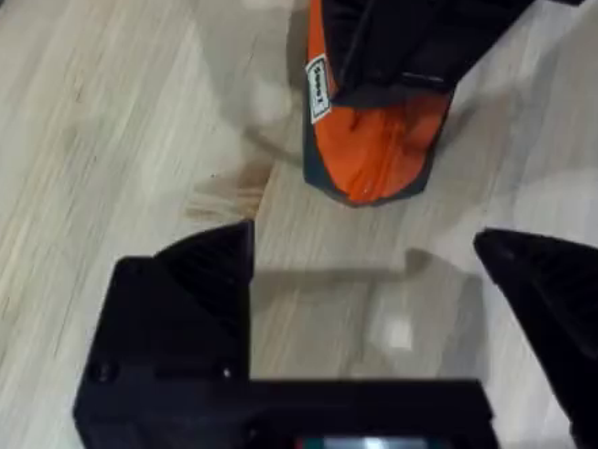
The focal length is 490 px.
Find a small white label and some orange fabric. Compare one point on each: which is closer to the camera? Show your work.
Small white label: at (317, 73), depth ≈ 29.5 cm
Orange fabric: at (374, 141), depth ≈ 26.3 cm
Comparison: 26.3 < 29.5
Answer: orange fabric
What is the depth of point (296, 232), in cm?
32.0
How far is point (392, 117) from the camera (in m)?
0.26
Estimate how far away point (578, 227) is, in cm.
31.3
